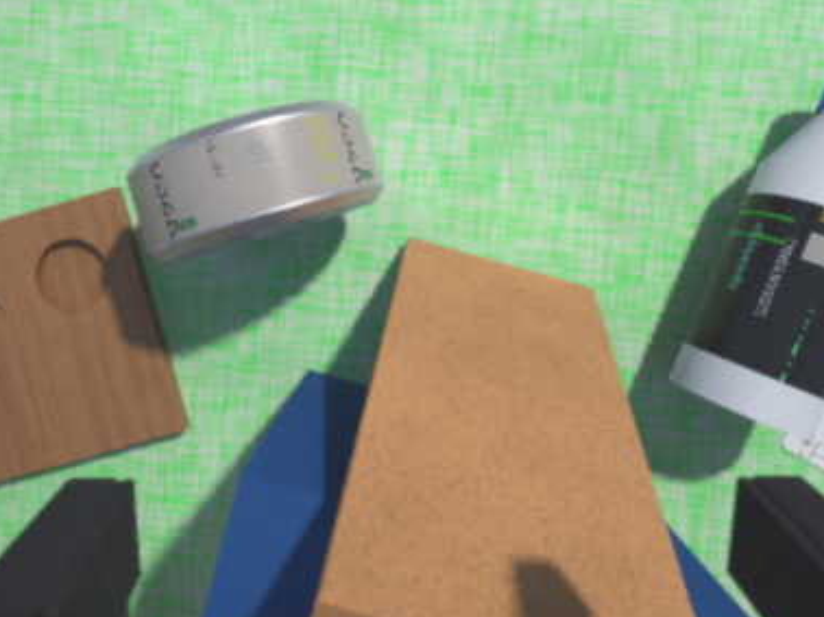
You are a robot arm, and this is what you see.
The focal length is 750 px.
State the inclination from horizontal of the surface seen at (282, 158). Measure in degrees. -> 22°
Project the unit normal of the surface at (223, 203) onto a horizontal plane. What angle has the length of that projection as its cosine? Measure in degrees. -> 84°
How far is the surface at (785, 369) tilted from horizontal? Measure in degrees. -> 6°
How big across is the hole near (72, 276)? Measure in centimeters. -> 3.1 cm
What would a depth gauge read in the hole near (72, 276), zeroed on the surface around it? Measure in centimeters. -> 0.6 cm
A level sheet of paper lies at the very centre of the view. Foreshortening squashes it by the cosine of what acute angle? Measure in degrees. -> 7°
